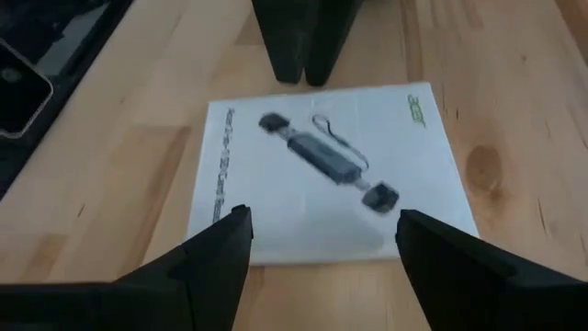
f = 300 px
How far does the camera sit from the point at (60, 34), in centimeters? 22.0 cm
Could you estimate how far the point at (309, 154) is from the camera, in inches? 6.0 in
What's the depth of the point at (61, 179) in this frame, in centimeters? 16.3 cm
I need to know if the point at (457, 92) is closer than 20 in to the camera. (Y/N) Y
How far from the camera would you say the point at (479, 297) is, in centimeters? 6.4 cm
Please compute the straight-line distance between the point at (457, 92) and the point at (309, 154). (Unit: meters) 0.090 m
